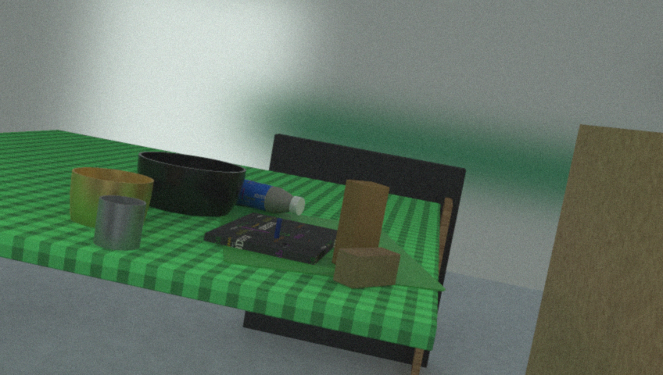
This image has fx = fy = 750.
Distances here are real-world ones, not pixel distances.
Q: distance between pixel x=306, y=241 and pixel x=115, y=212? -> 11.1 inches
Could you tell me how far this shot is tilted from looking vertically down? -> 83 deg
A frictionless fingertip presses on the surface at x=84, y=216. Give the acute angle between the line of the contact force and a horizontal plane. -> 9 deg
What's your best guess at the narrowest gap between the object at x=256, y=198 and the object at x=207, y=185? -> 1.1 inches
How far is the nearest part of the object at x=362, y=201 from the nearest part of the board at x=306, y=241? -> 0.6 inches
